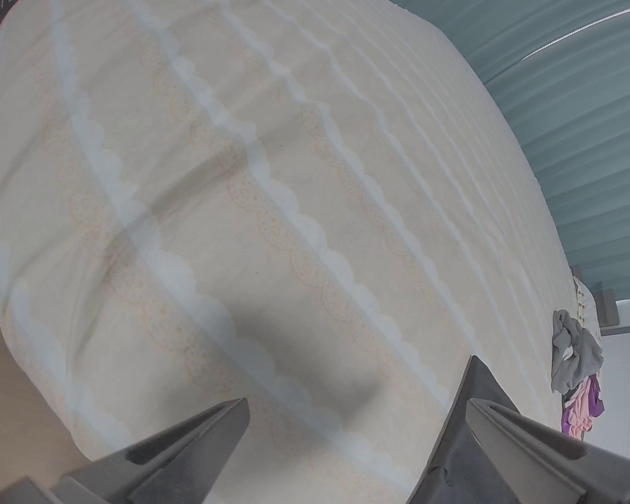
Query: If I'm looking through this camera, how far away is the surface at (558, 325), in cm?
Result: About 38.8cm
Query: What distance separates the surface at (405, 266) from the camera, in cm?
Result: About 18.4cm
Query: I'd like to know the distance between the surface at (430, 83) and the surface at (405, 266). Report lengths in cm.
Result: About 40.3cm
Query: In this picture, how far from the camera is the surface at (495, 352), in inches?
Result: About 8.5in
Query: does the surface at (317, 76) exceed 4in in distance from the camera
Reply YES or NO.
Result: YES
